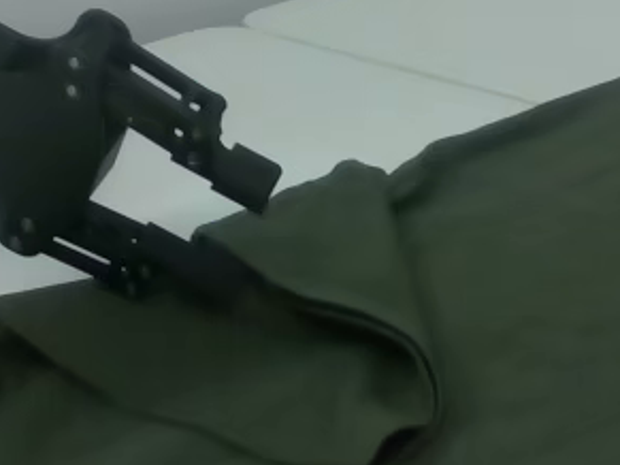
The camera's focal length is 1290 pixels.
Query: Compute the depth of point [550, 1] in camera coordinates. Roughly is fine.
Result: Looking through the camera, point [550, 1] is about 80 centimeters away.
Query: Please report the distance between the lens and point [574, 186]. Roughly is fine.
Result: From the lens, point [574, 186] is about 52 centimeters away.
Query: What is the distance between the camera and point [476, 69]? Roughly is fine.
Result: The distance from the camera to point [476, 69] is 69 centimeters.
Query: hey which is further back, point [346, 26] or point [531, 218]
Result: Ranking point [346, 26] and point [531, 218] by depth, the farther comes out as point [346, 26].
